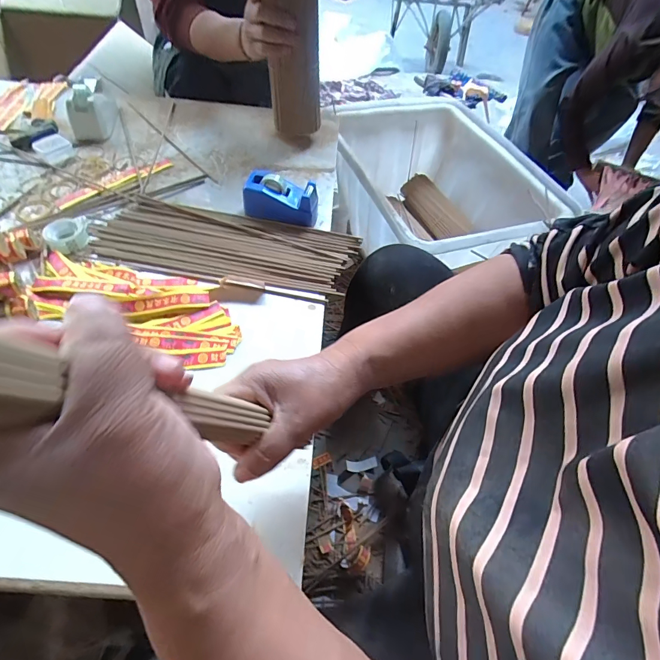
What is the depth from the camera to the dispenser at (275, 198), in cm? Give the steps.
Edge pixels: (242, 190), (318, 203)
Actual size across the line of sight ~ 10.8 cm
Size in the image = sqrt((318 - 242)**2 + (203 - 190)**2) = 77 px
Focal length ~ 390 px
Distance from the camera = focal length * actual size / size in the image = 390 * 10.8 / 77 = 54.7 cm
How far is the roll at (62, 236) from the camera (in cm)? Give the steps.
Edge pixels: (41, 237), (89, 237)
Actual size across the line of sight ~ 6.1 cm
Size in the image = 89 - 41 = 48 px
Distance from the camera = focal length * actual size / size in the image = 390 * 6.1 / 48 = 49.6 cm
